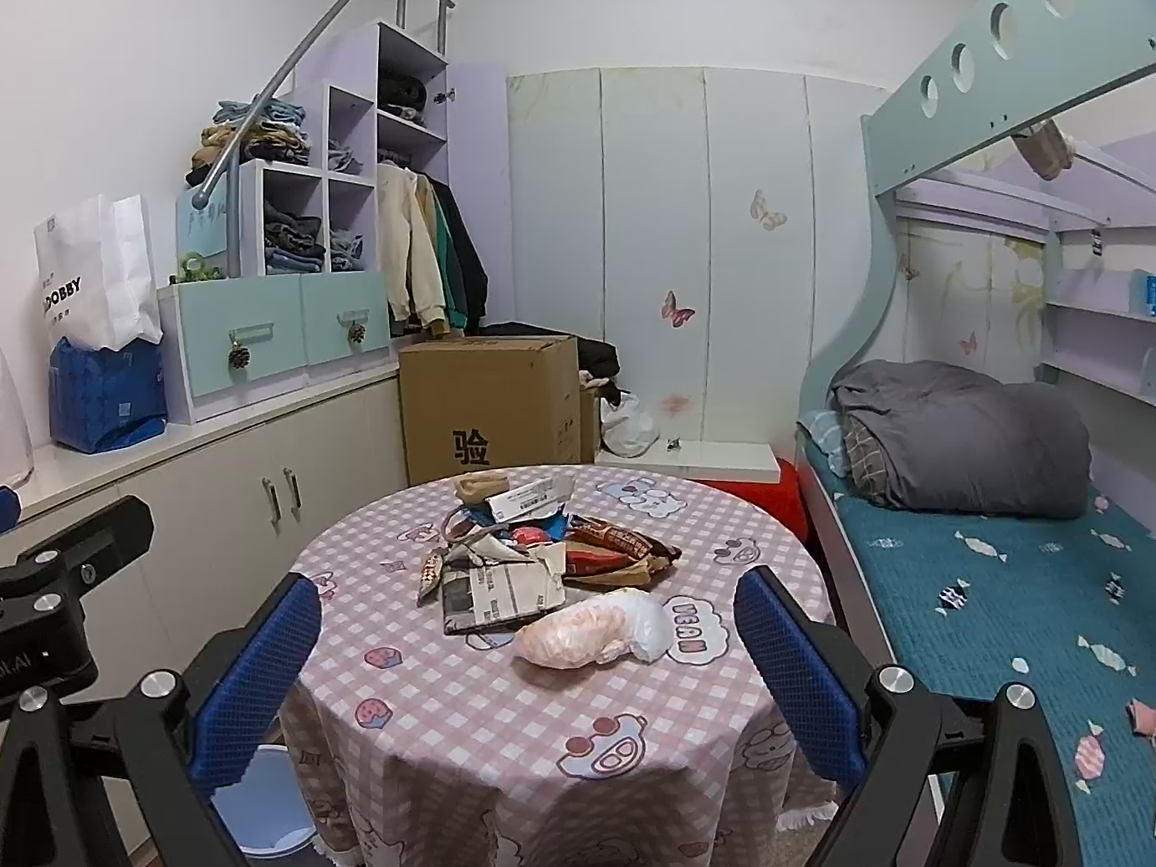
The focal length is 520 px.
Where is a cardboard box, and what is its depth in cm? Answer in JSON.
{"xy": [476, 401], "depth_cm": 138.3}
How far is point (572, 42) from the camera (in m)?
1.651
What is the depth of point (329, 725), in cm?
32.2
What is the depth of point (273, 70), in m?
1.283
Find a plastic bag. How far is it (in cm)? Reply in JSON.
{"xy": [95, 273], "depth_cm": 69.1}
